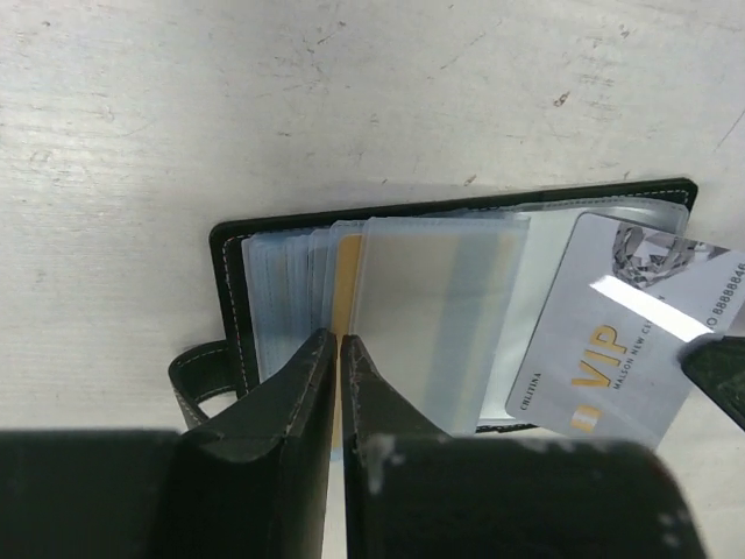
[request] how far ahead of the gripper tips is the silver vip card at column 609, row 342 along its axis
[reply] 15 millimeters
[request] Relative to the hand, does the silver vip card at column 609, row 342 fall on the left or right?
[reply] right
